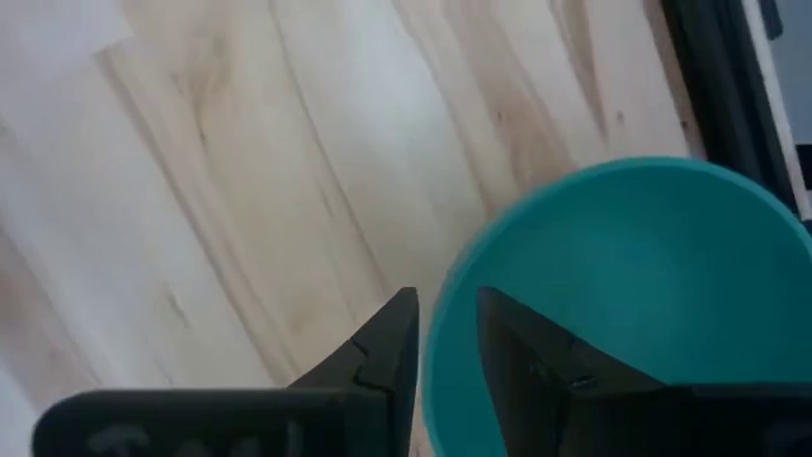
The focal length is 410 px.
What's the camera depth reading for the teal bowl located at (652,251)? 18cm
to reach the teal bowl do the jaws go right? yes
